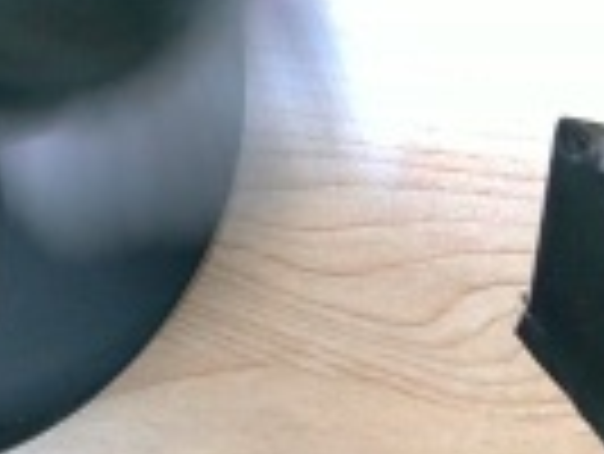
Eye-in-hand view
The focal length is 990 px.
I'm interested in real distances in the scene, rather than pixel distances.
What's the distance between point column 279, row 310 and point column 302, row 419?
About 2.3 cm, straight-line.
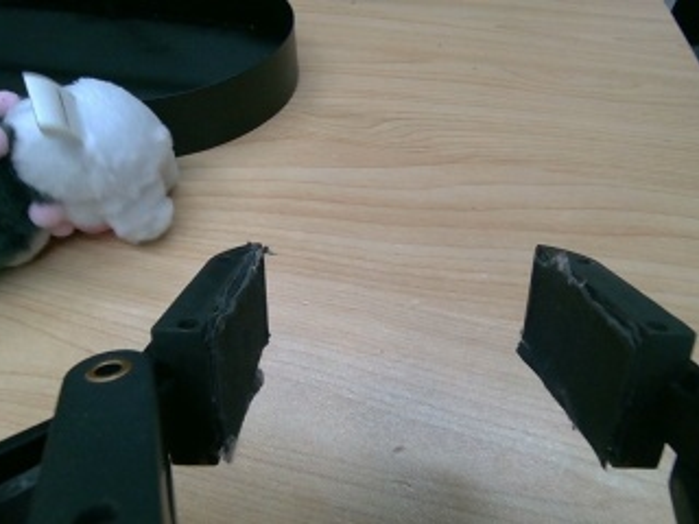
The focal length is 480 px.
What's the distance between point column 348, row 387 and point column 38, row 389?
About 9.4 cm, straight-line.
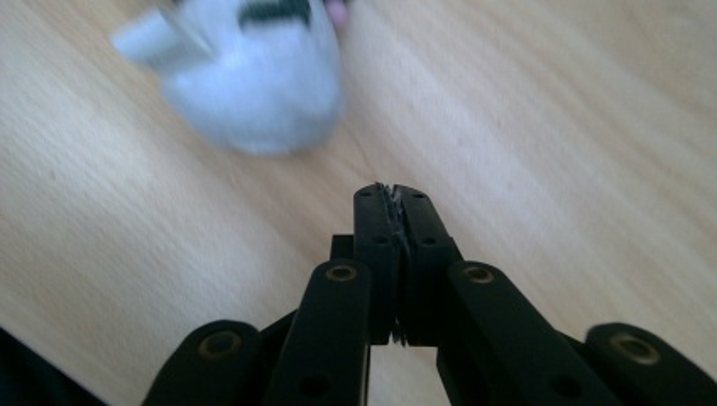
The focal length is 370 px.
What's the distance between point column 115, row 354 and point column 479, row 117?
About 17.3 cm, straight-line.
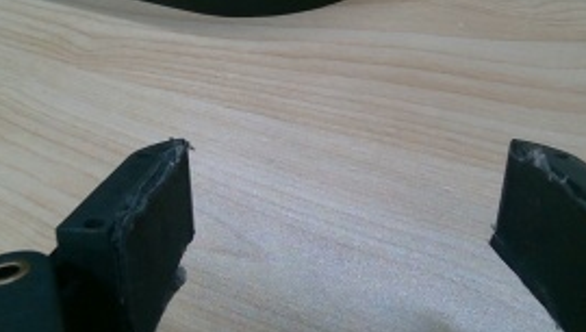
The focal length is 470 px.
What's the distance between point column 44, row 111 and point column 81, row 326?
About 12.8 cm, straight-line.
